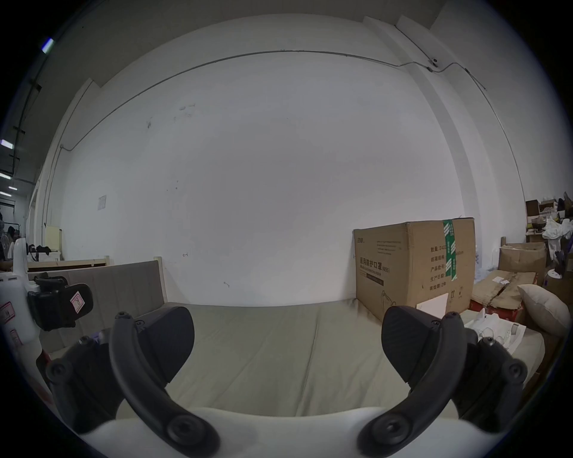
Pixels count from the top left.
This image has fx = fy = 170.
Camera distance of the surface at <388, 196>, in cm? 116.0
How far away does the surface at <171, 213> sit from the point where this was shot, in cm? 118.6
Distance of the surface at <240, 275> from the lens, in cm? 115.2
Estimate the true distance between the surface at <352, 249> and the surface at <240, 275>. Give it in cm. 81.9
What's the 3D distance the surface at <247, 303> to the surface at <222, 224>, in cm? 60.6
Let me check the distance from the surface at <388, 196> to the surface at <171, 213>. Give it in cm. 174.9
